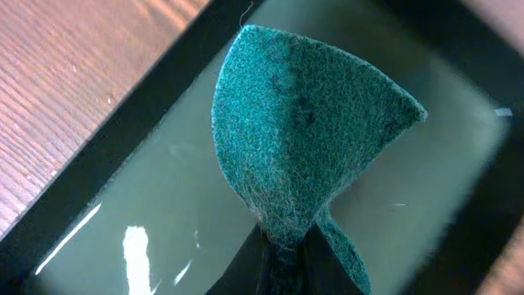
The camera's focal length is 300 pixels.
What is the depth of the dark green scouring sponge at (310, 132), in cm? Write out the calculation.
True size ≈ 5.7 cm
Edges: (276, 243), (337, 48)
Apparent size = sqrt((337 - 276)^2 + (243 - 48)^2) = 204 px
Distance = focal length * true size / apparent size = 300 * 5.7 / 204 = 8.4 cm
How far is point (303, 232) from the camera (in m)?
0.08
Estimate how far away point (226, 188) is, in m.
0.17
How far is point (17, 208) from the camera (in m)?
0.15
